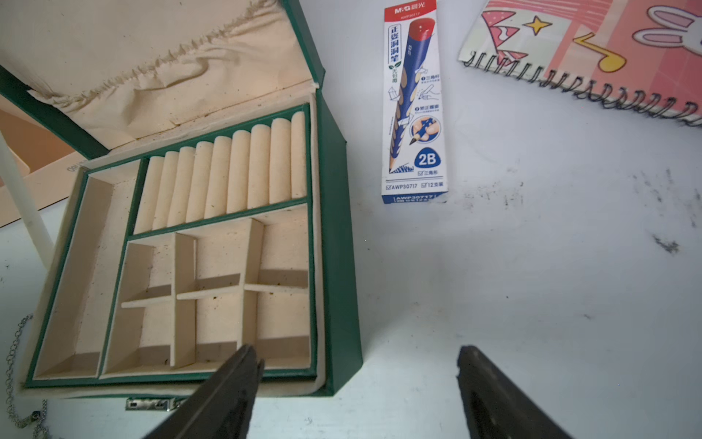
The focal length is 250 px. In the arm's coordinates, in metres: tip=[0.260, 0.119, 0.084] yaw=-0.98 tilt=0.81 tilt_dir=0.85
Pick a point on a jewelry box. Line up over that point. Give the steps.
Jewelry box: at (334, 228)
Where the gripper would land: (385, 334)
Error right in the picture ≈ -0.024 m
Error up in the picture ≈ 0.061 m
Picture right, in the arm's axes = (cos(yaw), sin(yaw)) = (cos(-0.98), sin(-0.98)) = (0.557, -0.830)
Picture up, in the arm's axes = (-sin(yaw), cos(yaw)) = (0.830, 0.557)
Move = error right * picture right + error up * picture up = -0.024 * (0.557, -0.830) + 0.061 * (0.830, 0.557) = (0.037, 0.054) m
New position = tip + move = (0.260, 0.119) + (0.037, 0.054) = (0.297, 0.173) m
Length of the move = sqrt(0.037^2 + 0.054^2) = 0.065 m
Lined up before the move (within 0.02 m)? 0.065 >= 0.02, so no
